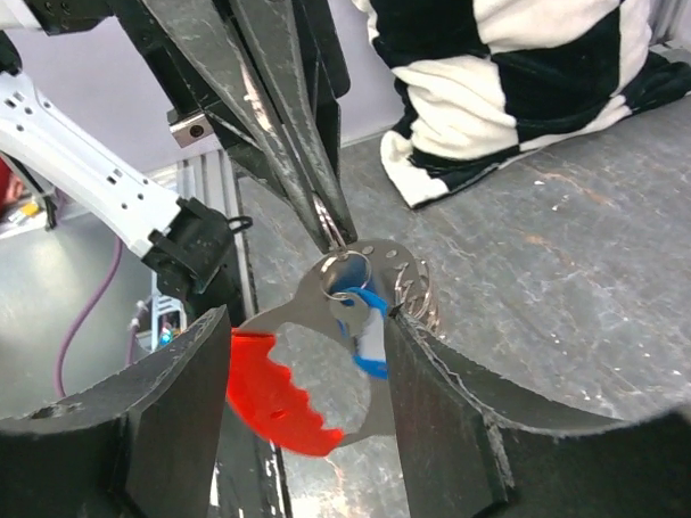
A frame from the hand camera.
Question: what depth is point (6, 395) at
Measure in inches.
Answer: 21.6

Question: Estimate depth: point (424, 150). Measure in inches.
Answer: 26.0

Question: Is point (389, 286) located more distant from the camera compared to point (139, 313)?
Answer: Nope

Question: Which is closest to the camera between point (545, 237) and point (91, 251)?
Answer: point (545, 237)

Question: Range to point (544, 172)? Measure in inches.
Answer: 25.5

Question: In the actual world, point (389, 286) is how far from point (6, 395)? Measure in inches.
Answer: 23.1

